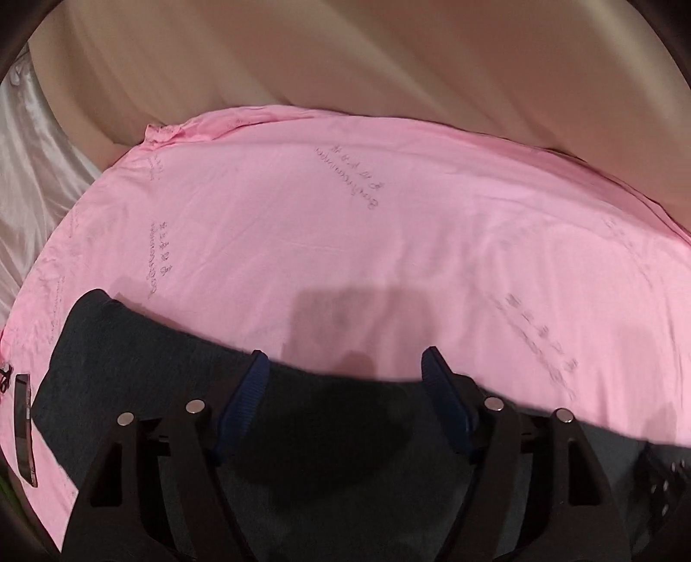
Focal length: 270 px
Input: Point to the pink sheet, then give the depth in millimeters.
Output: (388, 241), 203 millimeters
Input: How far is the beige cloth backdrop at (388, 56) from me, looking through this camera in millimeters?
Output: 186
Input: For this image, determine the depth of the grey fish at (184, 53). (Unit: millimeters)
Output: can't see any grey fish
